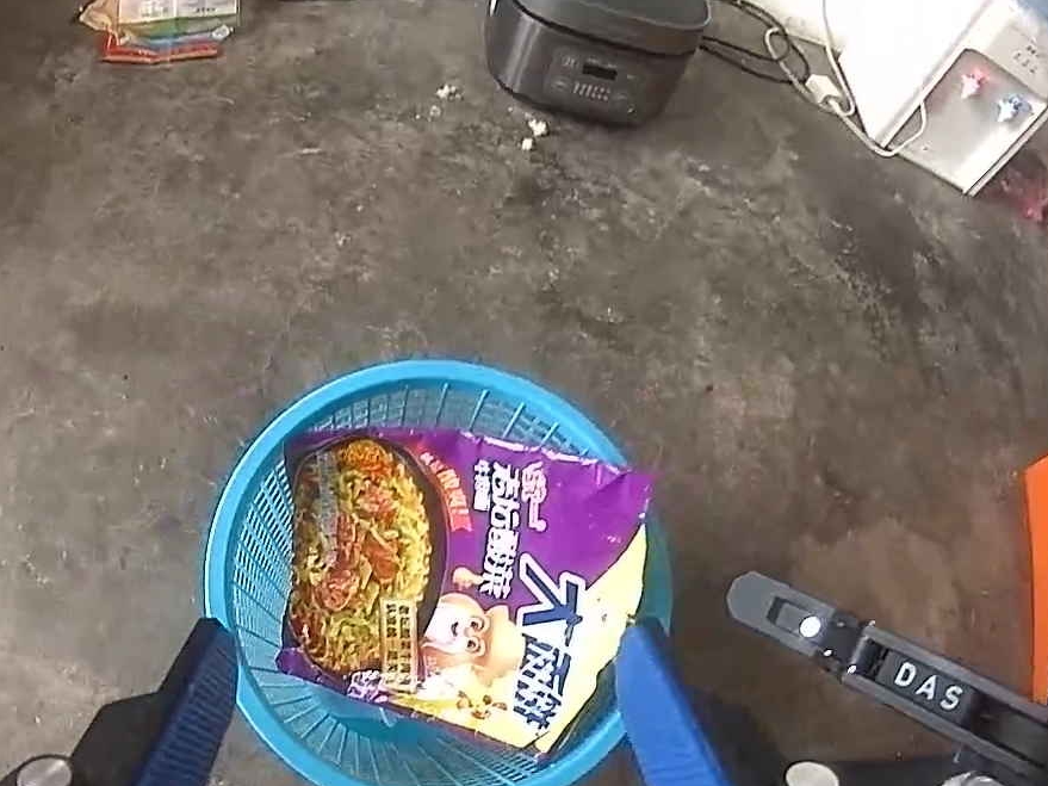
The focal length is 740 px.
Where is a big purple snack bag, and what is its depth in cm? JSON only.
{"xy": [466, 577], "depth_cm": 40.1}
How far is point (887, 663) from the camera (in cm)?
16.7
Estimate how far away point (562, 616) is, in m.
0.375
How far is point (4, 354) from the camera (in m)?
0.601
